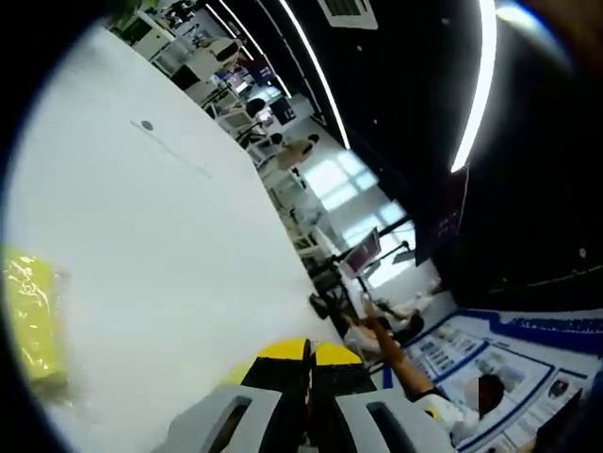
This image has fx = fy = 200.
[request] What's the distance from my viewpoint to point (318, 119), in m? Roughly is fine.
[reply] 5.24 m
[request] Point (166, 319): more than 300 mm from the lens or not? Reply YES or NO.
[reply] NO
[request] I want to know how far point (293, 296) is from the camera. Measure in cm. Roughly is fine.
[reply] 54 cm
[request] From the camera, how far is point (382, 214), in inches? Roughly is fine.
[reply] 177 in
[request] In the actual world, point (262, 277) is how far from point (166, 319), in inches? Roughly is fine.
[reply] 11 in
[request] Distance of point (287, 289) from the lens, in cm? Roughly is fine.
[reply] 53 cm
